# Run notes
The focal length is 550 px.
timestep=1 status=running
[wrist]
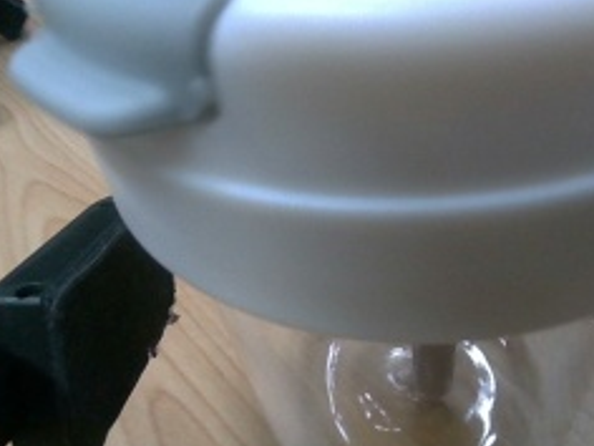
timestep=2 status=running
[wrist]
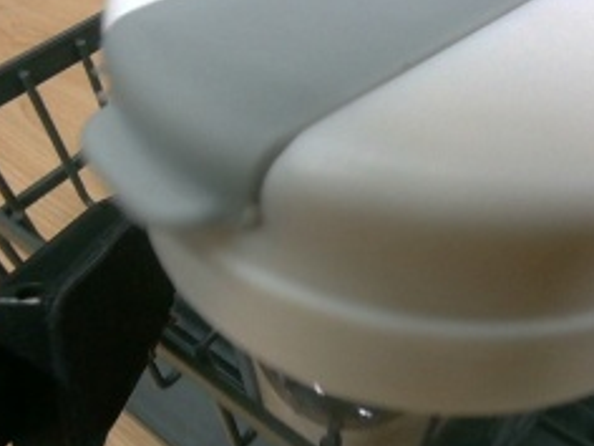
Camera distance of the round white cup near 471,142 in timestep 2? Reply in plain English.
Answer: About 4.0 centimetres from the camera.
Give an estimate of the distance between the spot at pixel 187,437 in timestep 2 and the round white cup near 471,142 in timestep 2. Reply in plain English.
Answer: Around 15.8 centimetres, point to point.
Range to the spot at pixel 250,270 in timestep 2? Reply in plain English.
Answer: Maybe 4.4 centimetres.
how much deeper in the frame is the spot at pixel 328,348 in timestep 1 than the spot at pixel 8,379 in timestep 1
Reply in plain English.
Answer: Around 8.1 centimetres deeper.
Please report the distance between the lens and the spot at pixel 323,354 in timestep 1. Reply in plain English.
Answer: The spot at pixel 323,354 in timestep 1 sits about 14.8 centimetres away.
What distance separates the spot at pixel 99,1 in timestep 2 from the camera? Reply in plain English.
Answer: Roughly 37.2 centimetres.
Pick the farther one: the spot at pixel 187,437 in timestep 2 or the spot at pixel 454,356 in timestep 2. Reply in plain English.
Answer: The spot at pixel 187,437 in timestep 2, it's more distant.
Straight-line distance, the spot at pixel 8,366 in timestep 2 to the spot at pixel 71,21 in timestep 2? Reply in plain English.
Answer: Around 34.2 centimetres, point to point.
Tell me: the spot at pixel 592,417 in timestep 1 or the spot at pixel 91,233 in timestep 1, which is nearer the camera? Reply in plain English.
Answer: The spot at pixel 91,233 in timestep 1 is the nearer one.
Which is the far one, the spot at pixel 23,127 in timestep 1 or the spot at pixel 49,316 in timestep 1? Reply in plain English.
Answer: That would be the spot at pixel 23,127 in timestep 1.
